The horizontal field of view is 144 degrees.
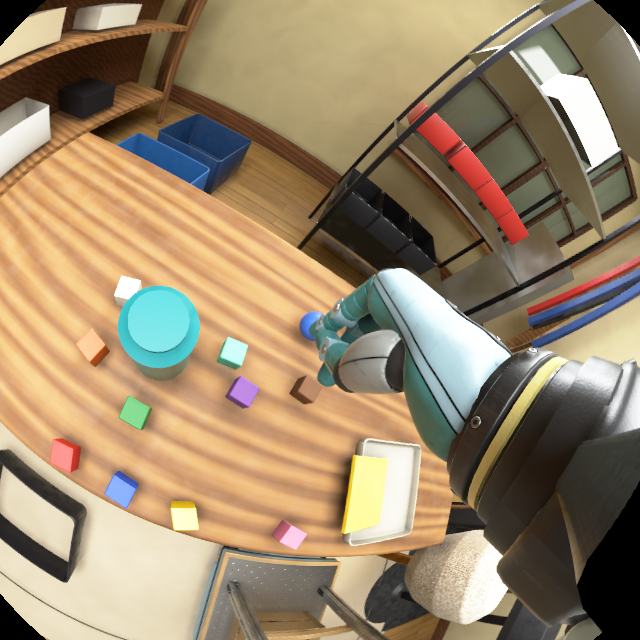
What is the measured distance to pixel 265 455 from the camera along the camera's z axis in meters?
0.386

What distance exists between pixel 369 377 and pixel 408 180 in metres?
2.289

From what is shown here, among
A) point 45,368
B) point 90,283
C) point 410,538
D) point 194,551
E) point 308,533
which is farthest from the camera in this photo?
point 194,551

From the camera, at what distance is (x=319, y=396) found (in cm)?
48.9

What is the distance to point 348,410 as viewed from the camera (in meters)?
0.512

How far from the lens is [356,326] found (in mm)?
178

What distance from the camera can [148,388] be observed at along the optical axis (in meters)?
0.324

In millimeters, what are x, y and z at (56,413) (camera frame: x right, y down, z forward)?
(-400, 142, 215)

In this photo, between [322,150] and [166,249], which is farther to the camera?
[322,150]

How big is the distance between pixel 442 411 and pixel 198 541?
1192 millimetres

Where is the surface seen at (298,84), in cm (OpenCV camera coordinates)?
(-16.9, -185.0, 138.1)

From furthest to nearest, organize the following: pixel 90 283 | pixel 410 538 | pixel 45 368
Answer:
pixel 410 538 > pixel 90 283 > pixel 45 368

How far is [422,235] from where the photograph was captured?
1.505 m

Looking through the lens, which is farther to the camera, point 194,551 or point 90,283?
point 194,551

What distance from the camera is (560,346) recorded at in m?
1.665

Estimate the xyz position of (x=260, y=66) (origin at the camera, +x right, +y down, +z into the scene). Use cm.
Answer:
(-47.6, -202.8, 126.3)

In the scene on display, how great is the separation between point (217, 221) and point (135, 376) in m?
0.367

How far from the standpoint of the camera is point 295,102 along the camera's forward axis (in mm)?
1520

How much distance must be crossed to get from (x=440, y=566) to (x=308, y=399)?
67.3 cm

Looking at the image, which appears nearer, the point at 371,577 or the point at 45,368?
the point at 45,368

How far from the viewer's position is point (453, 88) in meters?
0.505

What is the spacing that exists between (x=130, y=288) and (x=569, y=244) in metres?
3.288

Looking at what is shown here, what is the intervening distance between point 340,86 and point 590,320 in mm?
2520
